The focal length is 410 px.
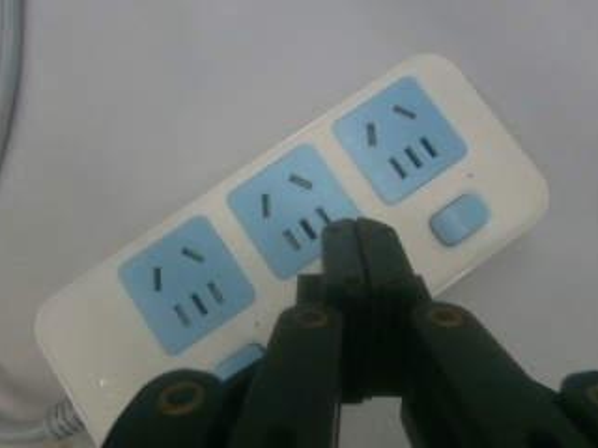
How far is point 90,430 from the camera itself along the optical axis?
12.8 centimetres

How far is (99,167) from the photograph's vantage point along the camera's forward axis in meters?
0.169

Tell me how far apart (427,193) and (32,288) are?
155mm

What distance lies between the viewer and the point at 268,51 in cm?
17.2

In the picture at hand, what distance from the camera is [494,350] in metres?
0.060

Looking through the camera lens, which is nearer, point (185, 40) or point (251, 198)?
point (251, 198)

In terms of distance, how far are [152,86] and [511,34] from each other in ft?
0.501

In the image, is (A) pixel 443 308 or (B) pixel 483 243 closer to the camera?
(A) pixel 443 308

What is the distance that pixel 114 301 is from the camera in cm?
13.2

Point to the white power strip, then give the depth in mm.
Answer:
[298,232], 131 mm

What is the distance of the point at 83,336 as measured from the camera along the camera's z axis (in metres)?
0.132

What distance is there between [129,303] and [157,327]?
12 millimetres

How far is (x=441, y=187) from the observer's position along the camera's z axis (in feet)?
0.428

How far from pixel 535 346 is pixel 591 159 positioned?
0.257 ft

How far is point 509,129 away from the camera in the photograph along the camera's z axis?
0.161 meters

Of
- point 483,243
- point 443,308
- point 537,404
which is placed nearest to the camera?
point 537,404

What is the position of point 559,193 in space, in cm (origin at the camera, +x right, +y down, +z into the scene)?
(10.4, -1.2, 15.6)

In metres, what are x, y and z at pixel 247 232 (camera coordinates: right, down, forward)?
(-0.016, 0.003, 0.132)
